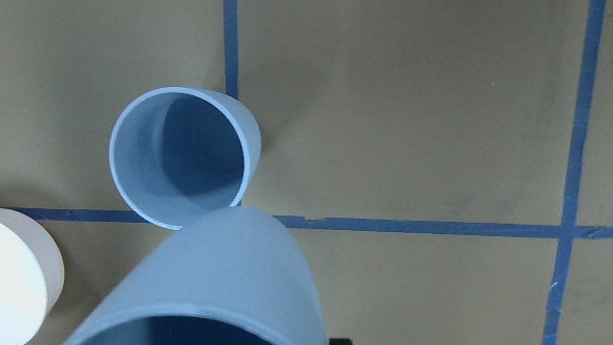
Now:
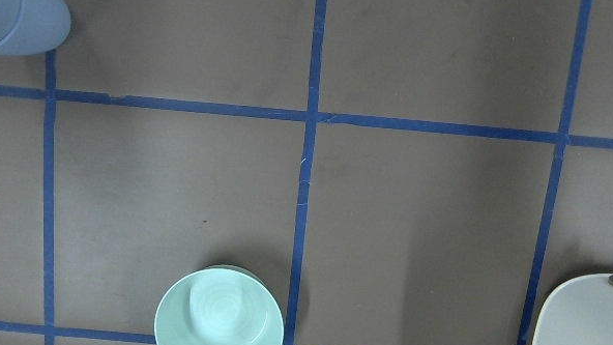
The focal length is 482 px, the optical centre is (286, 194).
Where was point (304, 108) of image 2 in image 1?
[557, 222]
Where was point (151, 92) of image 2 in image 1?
[357, 213]
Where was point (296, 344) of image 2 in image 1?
out of view
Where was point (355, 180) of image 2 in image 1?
out of view
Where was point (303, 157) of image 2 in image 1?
[554, 281]
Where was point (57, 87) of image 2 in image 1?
hidden
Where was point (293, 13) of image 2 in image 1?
[546, 106]
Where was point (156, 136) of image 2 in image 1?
[364, 262]
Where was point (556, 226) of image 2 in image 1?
out of view
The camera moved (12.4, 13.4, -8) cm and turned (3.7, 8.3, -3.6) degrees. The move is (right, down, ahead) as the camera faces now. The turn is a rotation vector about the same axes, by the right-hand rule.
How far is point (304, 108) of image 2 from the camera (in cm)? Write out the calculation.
Same point in image 1: (557, 222)
Lens distortion: small
With the camera's turn undone = (557, 222) rotated by (-3.7, -8.3, 3.6) degrees = (470, 264)
Shift in x = 470 − 304 = 166 px
Pixels from centre = 470 − 286 = 184 px
Depth = (focal length × move right − pixels from centre × move ahead) / shift = (482 × 12.4 − 184 × (-8)) / 166 = (5976.8 − (-1472)) / 166 = 7448.8 / 166 = 44.9 cm
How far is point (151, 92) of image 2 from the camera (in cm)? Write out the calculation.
Same point in image 1: (357, 213)
Lens distortion: small
With the camera's turn undone = (357, 213) rotated by (-3.7, -8.3, 3.6) degrees = (285, 246)
Shift in y = 246 − 92 = 154 px
Pixels from centre = 246 − 194 = 52 px
Depth = (focal length × move down − pixels from centre × move ahead) / shift = (482 × 13.4 − 52 × (-8)) / 154 = (6458.8 − (-416)) / 154 = 6874.8 / 154 = 44.6 cm
